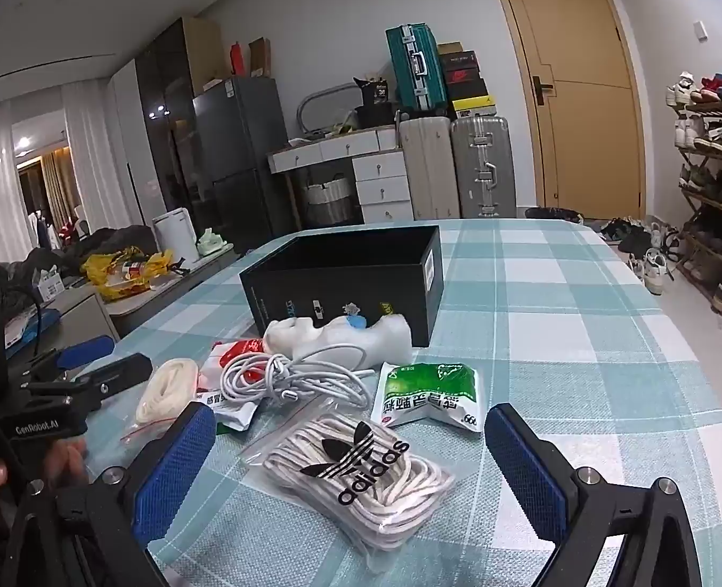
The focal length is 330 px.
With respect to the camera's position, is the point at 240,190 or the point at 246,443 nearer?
the point at 246,443

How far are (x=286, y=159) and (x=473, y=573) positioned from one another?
2.40m

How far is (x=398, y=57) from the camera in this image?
160.3cm

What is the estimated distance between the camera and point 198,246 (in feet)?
3.96

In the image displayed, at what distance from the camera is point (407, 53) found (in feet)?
5.14

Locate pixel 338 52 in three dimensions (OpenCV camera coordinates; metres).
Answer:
(-0.156, -1.874, 2.027)

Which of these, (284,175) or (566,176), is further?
(284,175)

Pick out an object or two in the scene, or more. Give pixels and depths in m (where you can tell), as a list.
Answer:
- open black box (351, 277): 0.266 m
- green packet (431, 394): 0.193 m
- coiled white cable (293, 373)

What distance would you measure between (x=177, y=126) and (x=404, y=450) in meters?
3.22

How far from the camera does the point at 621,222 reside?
58.47 inches

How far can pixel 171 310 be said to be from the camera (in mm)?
466

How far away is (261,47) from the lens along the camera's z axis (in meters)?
2.14

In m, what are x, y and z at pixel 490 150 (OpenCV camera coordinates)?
(0.742, -0.830, 1.648)

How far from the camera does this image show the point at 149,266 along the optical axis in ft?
3.08

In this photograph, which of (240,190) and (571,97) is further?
(240,190)

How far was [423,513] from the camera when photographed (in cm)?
12.0

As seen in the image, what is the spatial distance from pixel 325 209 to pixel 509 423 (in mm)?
2228

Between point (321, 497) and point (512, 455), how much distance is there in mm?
102
